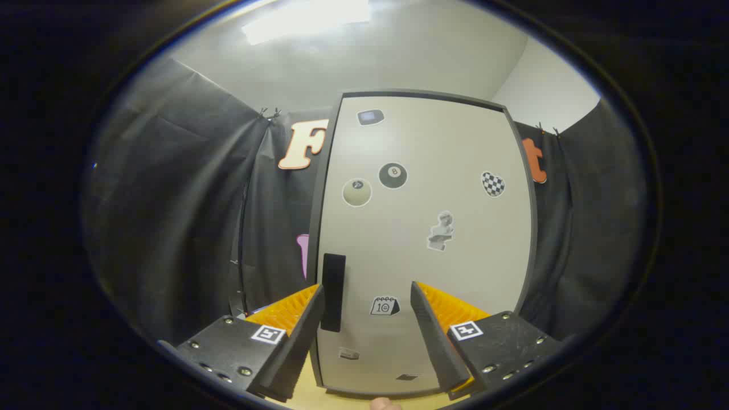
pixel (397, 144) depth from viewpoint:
30.5 centimetres
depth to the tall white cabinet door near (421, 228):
27.3 centimetres
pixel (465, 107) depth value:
30.5 centimetres
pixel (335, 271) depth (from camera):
27.1 centimetres
